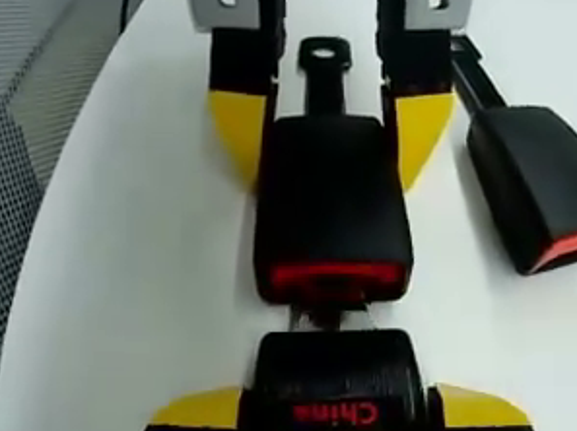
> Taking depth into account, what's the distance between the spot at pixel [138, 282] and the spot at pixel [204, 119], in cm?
About 8.6 centimetres
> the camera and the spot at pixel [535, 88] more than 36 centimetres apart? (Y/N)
N
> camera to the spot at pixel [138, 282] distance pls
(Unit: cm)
About 14.9 centimetres
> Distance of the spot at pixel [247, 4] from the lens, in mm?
About 116 millimetres
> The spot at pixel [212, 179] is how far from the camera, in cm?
About 17.4 centimetres
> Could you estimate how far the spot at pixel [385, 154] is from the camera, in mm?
About 143 millimetres
